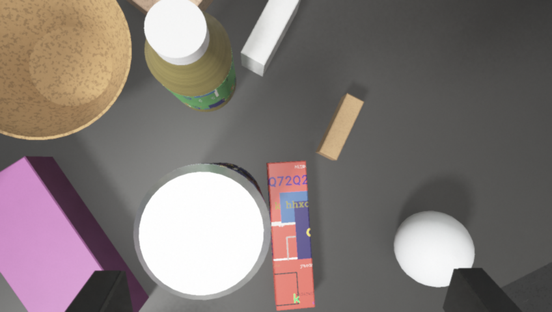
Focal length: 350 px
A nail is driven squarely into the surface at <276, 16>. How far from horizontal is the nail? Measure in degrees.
90
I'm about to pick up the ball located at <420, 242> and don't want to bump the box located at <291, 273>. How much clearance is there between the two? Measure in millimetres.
66
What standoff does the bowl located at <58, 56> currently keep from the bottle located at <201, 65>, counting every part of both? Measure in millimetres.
18
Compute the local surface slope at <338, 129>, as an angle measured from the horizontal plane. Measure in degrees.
0
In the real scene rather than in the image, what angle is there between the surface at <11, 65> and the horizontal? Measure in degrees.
53
